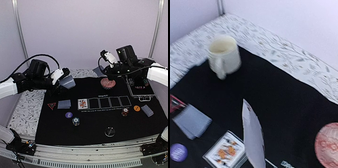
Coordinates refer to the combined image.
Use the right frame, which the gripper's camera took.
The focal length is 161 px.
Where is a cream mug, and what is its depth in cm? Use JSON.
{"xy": [224, 56], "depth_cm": 43.7}
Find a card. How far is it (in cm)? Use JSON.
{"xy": [253, 140], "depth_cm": 9.5}
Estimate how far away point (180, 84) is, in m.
0.471
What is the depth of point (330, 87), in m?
0.477
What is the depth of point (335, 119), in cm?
41.2
